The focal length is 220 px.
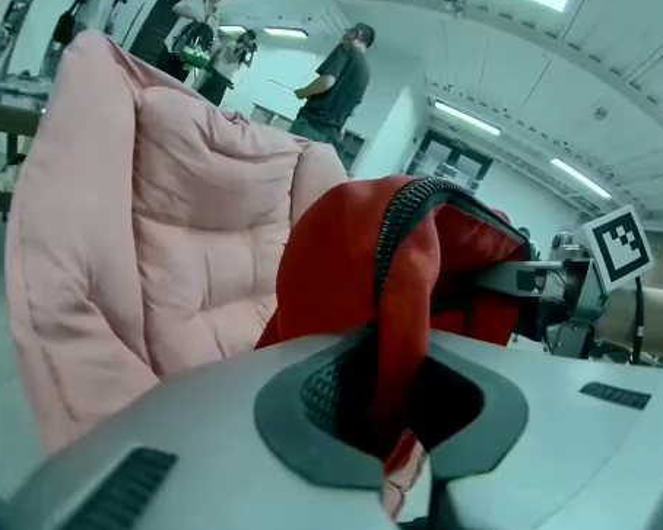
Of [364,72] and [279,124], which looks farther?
[279,124]

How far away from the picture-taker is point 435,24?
4.744 feet

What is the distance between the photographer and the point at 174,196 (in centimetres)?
31.4

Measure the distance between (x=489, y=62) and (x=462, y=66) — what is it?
1.682 feet

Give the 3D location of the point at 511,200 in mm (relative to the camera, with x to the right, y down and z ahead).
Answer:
(3782, -1242, 3541)

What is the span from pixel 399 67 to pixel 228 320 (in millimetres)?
3948

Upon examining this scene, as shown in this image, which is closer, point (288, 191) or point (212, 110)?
point (212, 110)

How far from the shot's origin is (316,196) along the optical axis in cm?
55.4

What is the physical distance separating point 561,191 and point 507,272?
550.4cm

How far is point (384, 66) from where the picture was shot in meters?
2.56

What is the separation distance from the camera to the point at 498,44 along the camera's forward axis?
1.20 meters

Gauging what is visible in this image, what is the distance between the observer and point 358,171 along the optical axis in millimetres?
3140

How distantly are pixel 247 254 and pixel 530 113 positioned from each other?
157.42 inches

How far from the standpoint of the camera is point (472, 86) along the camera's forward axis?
225.1 centimetres

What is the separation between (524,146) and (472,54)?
228.1cm

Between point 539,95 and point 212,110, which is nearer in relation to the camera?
point 212,110

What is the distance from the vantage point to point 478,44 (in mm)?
1384

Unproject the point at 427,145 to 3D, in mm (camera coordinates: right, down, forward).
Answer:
(2072, -2647, 4098)

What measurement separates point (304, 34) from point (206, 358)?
4.68 m

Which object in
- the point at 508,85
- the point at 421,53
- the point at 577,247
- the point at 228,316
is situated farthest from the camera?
the point at 421,53

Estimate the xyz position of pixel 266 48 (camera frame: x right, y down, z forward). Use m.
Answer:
(-1.661, -4.419, 3.363)

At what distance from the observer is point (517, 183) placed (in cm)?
338.6

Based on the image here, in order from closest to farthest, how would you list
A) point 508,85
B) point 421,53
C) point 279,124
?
point 508,85, point 421,53, point 279,124
